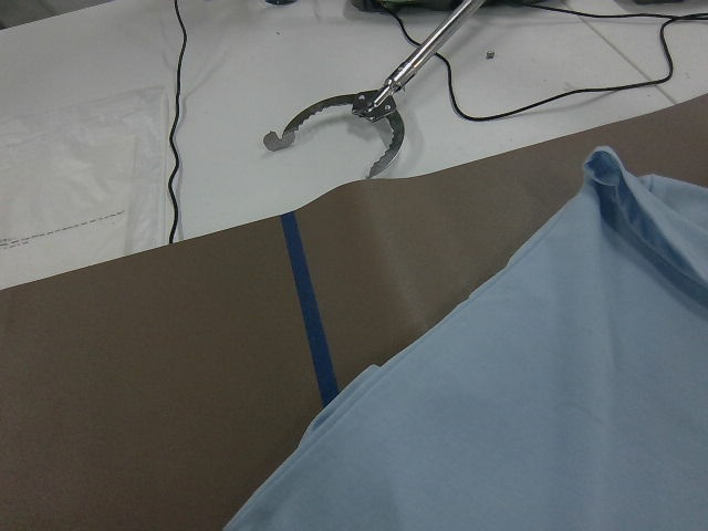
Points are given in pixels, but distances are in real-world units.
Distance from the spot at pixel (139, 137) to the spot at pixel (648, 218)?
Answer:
21.4 inches
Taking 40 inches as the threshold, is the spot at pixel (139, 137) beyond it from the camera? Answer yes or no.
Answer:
no
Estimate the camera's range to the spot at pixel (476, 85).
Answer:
23.5 inches
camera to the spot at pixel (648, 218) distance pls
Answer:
11.6 inches
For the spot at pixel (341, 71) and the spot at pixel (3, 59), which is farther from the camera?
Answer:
the spot at pixel (3, 59)
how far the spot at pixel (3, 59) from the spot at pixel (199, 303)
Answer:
28.0 inches
